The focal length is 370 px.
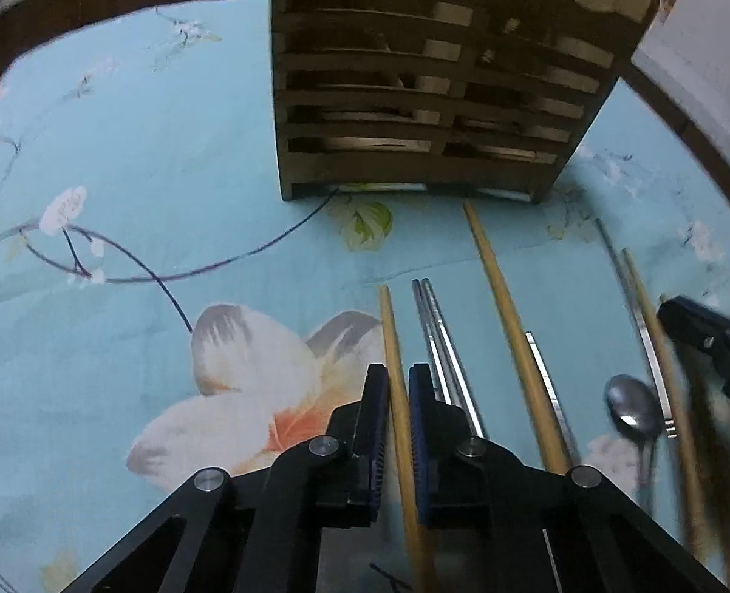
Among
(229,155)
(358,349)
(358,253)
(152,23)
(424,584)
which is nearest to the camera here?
(424,584)

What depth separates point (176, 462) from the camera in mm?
105

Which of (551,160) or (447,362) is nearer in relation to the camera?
(447,362)

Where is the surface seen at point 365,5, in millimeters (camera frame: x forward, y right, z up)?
(92, -2, 91)

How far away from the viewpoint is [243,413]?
117 millimetres

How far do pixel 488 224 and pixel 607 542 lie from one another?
5.96 inches

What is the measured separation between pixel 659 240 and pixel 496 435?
0.598ft

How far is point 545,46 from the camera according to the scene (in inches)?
4.14

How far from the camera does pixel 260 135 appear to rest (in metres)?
0.185

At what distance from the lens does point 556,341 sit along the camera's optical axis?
5.67 inches

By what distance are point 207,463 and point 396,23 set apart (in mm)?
156

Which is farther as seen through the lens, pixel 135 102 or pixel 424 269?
pixel 135 102

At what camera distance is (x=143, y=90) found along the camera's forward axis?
201 mm

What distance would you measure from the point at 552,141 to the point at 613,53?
0.181 feet

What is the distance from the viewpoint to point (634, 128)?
0.268 meters

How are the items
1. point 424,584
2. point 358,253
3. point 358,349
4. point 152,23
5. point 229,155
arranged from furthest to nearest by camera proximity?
point 152,23 → point 229,155 → point 358,253 → point 358,349 → point 424,584

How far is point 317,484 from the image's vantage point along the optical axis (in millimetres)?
71

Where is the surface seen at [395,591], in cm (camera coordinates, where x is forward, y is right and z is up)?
(9.3, 0.7, -9.5)

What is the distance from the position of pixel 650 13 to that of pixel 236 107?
222 millimetres

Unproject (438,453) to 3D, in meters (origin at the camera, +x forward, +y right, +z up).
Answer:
(0.077, 0.016, -0.035)

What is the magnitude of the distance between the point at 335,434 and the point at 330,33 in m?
0.120

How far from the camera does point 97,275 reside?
0.434 ft

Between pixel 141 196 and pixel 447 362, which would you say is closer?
pixel 447 362
